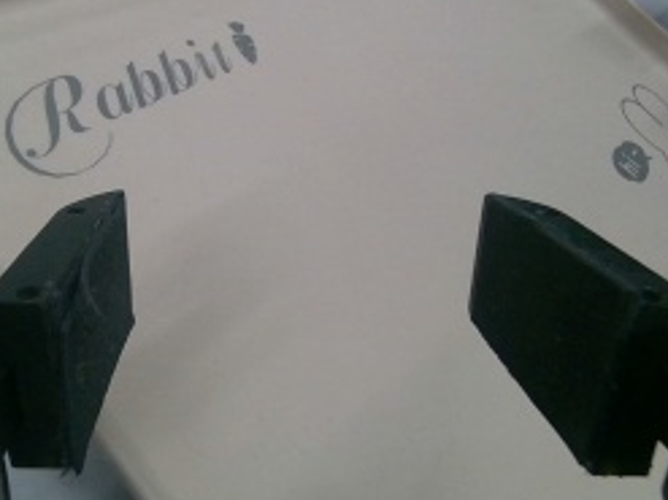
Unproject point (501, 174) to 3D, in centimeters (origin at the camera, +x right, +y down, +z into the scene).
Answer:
(6.4, -3.0, 24.2)

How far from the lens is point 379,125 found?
0.222 metres

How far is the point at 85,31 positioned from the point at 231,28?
0.055 meters

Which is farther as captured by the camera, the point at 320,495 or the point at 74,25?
the point at 74,25

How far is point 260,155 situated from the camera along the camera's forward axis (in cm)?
18.7

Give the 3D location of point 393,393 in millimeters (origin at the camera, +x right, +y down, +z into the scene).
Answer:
(16, 39, 168)

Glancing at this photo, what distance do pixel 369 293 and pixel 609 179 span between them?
0.153m

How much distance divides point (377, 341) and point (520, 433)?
0.165ft

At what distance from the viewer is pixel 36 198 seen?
14.3 centimetres

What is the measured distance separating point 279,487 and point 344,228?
82mm

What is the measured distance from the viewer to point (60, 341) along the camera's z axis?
0.067m

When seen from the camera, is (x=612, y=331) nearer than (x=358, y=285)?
Yes

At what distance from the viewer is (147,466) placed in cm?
12.6

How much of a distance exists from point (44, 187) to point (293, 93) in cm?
9.7

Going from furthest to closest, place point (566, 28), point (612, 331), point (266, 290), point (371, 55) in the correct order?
point (566, 28) → point (371, 55) → point (266, 290) → point (612, 331)

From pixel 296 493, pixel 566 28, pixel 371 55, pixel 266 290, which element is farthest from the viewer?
pixel 566 28

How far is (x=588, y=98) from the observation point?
0.307m

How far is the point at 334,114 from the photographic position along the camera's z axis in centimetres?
21.3

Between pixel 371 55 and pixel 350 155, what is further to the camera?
pixel 371 55

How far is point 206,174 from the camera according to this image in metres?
0.174

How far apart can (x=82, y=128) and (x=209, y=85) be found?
0.049 meters

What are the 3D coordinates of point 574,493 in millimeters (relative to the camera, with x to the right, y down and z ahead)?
(67, 69, 181)

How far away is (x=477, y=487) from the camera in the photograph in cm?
16.6
